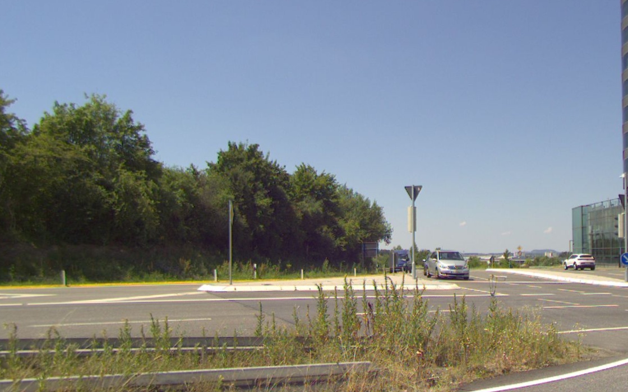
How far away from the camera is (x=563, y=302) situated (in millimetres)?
14581

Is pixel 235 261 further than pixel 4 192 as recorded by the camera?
Yes

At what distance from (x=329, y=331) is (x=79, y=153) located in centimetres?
2769

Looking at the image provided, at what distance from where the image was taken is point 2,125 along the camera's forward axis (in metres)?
32.2

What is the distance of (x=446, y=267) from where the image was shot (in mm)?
28552

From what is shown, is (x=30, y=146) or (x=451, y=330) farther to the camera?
(x=30, y=146)

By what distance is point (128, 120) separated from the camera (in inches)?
1440

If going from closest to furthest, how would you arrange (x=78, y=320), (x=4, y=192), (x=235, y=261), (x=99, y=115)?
(x=78, y=320) → (x=4, y=192) → (x=99, y=115) → (x=235, y=261)

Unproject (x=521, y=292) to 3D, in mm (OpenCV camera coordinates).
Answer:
(6977, 3080, 17766)

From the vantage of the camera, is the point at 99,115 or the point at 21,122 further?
the point at 99,115

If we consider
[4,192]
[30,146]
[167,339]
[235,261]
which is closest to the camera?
[167,339]

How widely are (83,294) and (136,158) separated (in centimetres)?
2450

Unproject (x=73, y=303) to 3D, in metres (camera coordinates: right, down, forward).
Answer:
(-5.22, 2.29, 12.55)

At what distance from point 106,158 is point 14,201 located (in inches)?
272

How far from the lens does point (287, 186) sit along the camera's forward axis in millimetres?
58587

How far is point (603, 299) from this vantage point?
15.5 m

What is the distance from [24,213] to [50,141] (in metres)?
4.20

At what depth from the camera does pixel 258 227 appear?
45.6 meters

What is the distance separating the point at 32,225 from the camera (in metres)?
30.6

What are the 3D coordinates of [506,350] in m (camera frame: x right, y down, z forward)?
(2.60, 2.02, 7.13)

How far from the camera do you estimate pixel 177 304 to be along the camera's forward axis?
12.9 m

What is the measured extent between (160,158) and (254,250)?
11200mm

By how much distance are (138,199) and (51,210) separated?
174 inches
